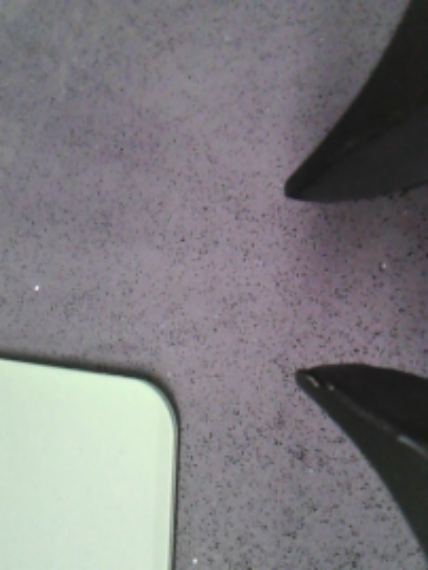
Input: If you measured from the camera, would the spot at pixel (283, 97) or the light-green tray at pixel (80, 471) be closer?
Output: The spot at pixel (283, 97).
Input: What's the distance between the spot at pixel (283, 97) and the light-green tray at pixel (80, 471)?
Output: Approx. 11.8 inches.
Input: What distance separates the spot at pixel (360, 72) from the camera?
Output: Approx. 9.7 inches.
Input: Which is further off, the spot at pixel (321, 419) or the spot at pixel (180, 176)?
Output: The spot at pixel (180, 176).
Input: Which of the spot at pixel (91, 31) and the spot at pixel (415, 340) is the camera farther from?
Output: The spot at pixel (91, 31).
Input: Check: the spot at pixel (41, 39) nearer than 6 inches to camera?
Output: No.
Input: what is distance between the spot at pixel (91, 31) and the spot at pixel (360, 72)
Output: Approx. 8.3 inches.
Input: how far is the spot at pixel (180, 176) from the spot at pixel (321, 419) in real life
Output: Approx. 7.1 inches.
